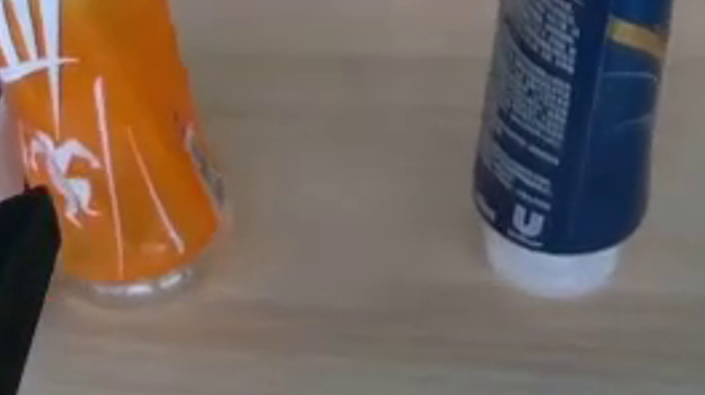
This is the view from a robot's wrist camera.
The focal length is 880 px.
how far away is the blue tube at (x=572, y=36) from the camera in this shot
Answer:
22.4 centimeters
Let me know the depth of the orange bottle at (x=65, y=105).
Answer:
24.8 centimeters
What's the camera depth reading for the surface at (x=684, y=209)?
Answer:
32.0 centimeters
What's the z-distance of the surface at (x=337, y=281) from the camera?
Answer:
30.6 centimeters
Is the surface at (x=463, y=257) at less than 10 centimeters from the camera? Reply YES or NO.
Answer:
NO
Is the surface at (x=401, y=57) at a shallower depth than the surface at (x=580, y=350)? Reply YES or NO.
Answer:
NO
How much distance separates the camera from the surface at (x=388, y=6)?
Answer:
43.1 centimeters
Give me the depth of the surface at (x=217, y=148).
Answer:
36.5 centimeters
